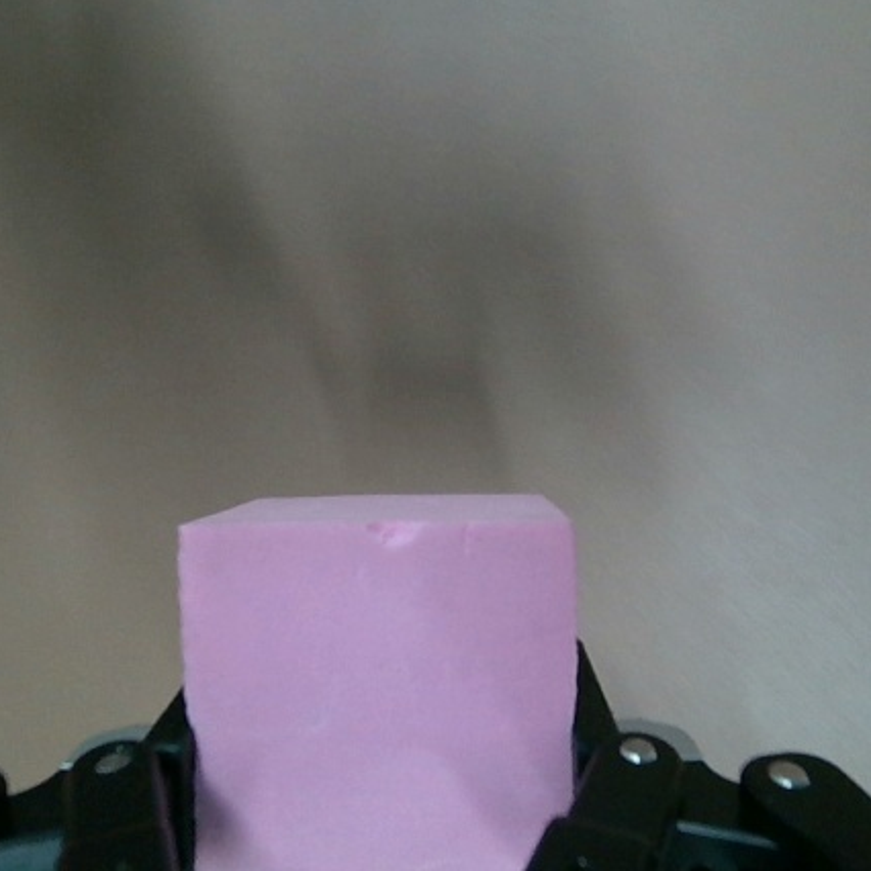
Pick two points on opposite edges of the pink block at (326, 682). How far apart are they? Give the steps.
Real size ≈ 5.9 cm
Opposite edges: (185, 682), (575, 682)
Size in the image = 575 - 185 = 390 px
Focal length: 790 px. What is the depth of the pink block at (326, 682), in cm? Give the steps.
Depth = focal length * real size / size in the image = 790 * 5.9 / 390 = 12.0 cm
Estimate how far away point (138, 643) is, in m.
0.344
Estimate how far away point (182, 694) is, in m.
0.133
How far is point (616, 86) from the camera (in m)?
0.292
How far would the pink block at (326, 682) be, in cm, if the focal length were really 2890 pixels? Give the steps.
Depth = focal length * real size / size in the image = 2890 * 5.9 / 390 = 43.7 cm
